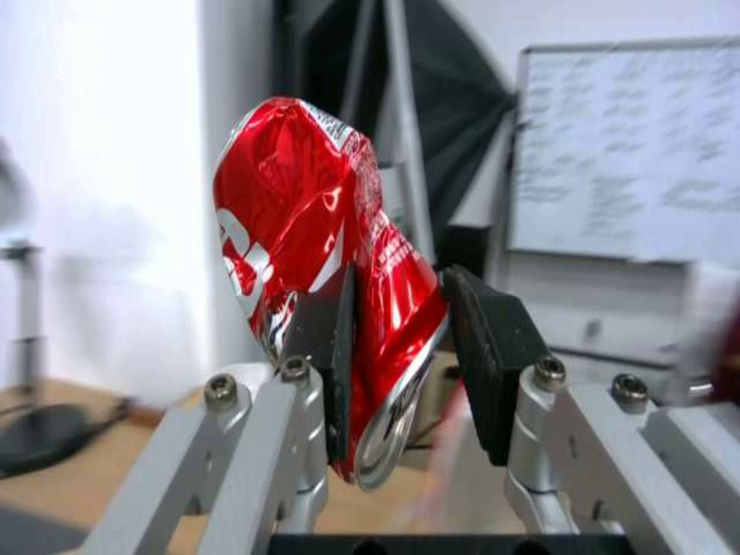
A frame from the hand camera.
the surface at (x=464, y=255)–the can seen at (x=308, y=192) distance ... 2454 mm.
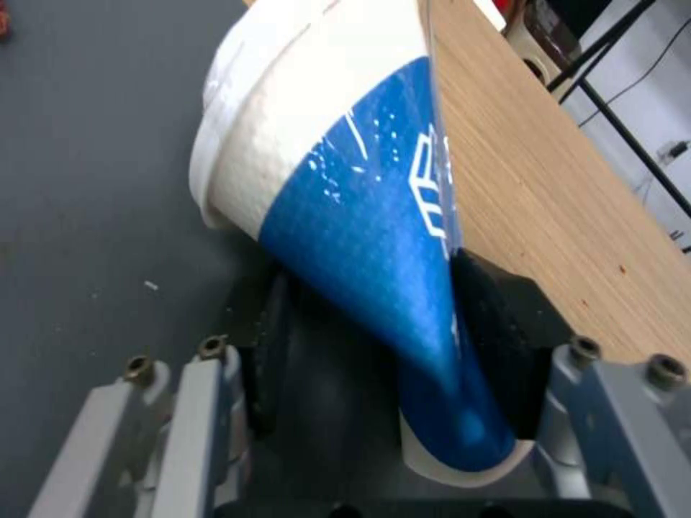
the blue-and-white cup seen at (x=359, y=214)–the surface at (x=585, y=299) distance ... 209 mm.
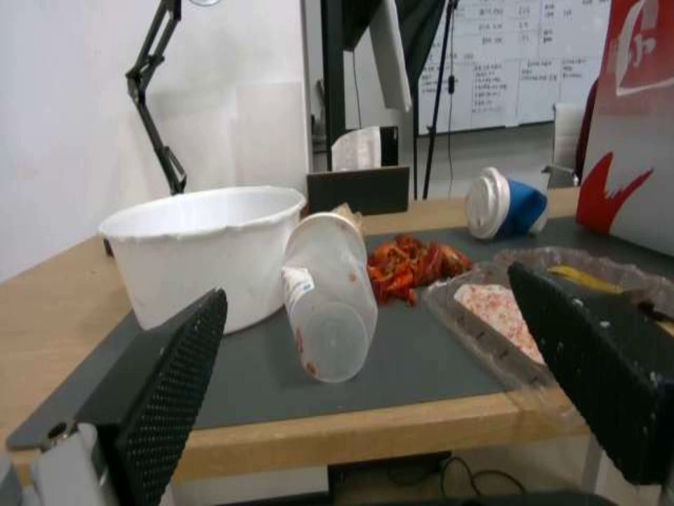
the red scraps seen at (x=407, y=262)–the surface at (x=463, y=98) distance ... 2437 mm.
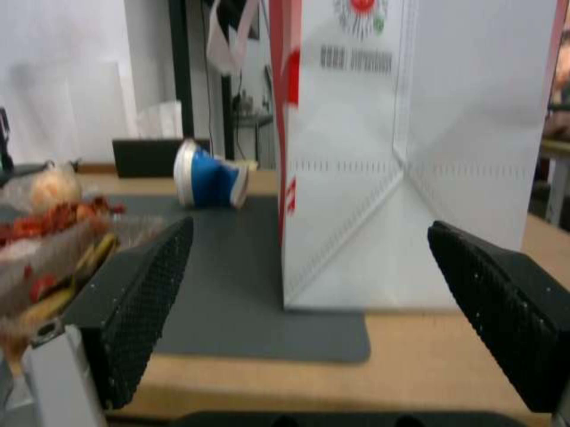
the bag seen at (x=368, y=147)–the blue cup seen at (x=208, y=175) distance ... 333 mm.
